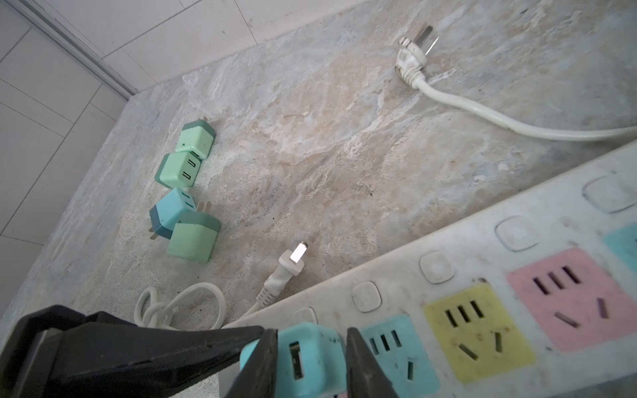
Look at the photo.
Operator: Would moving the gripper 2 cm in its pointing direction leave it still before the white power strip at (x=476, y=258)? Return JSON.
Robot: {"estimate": true}
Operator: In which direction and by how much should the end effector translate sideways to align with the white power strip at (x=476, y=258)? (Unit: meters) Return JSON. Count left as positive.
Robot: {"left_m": -0.091}
